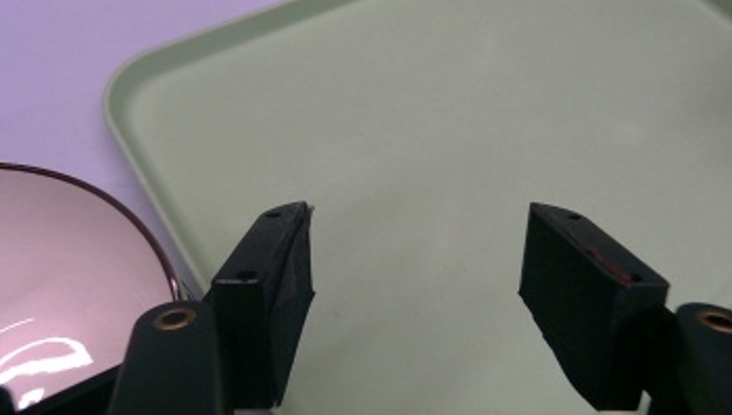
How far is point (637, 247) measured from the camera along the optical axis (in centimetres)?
21.2

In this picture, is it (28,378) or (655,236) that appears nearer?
(28,378)

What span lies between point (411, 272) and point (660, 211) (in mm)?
133

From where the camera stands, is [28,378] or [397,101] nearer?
[28,378]

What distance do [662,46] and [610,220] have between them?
0.145 meters

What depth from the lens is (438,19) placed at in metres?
0.275

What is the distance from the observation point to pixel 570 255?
0.083 meters

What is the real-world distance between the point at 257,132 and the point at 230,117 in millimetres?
16

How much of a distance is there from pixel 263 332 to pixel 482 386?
0.432 feet

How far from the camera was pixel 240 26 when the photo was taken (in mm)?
245

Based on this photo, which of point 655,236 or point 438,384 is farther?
point 655,236

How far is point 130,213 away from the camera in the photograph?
127 mm

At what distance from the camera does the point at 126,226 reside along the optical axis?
0.130 metres

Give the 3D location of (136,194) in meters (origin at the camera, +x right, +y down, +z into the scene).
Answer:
(-0.102, -0.006, 0.203)

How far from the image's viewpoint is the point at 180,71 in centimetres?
23.5

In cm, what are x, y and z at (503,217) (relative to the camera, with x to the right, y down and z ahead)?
(6.6, 0.5, 21.4)

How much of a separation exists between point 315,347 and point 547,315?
110 millimetres

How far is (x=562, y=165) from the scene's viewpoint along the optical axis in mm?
231

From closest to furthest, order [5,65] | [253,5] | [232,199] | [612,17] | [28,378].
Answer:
[28,378], [232,199], [5,65], [253,5], [612,17]

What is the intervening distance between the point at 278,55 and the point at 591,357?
0.220 m

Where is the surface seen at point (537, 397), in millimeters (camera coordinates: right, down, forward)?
(68, 76, 177)

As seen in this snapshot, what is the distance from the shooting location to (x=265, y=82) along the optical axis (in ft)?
0.781

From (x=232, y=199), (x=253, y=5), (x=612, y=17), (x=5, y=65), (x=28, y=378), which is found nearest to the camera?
(x=28, y=378)
